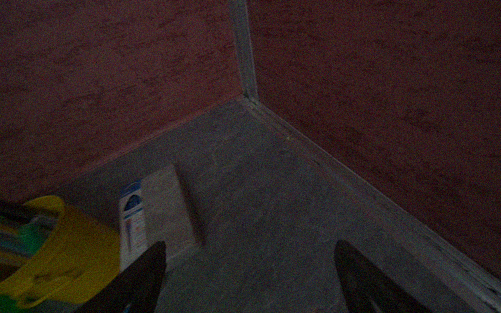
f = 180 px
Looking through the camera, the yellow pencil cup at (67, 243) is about 7.7 inches away.
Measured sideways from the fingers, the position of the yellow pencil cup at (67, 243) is 7.9 inches to the left.
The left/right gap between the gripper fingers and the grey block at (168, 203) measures 5.1 inches to the left.
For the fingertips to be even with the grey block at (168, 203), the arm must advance 6.2 inches.
